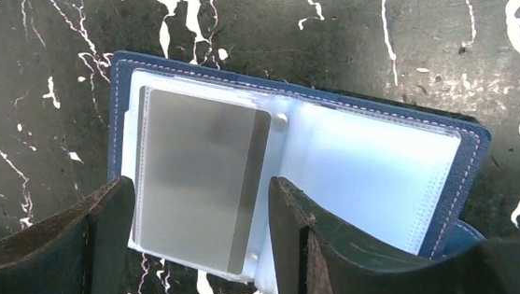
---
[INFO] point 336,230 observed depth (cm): 9.5
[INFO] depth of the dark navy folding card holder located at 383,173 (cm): 16.7
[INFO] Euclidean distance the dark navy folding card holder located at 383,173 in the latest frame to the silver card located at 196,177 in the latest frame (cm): 7.9
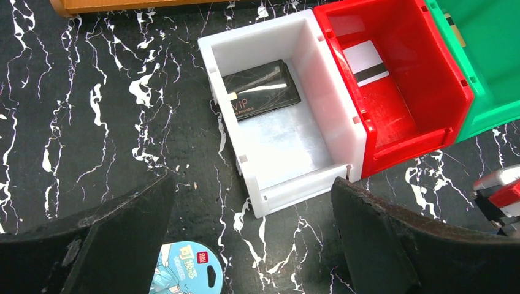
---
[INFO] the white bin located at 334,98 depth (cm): 26.2
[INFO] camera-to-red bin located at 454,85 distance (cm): 26.5
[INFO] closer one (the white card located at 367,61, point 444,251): point 444,251
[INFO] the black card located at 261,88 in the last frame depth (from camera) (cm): 32.0
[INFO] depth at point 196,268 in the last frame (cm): 28.2
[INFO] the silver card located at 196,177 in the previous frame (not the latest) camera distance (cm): 18.2
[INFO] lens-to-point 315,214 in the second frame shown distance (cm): 30.4
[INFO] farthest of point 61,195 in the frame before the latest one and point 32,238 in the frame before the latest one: point 61,195 in the frame before the latest one
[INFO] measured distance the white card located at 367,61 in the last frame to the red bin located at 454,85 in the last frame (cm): 10.7
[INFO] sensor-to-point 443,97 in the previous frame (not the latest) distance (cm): 16.4
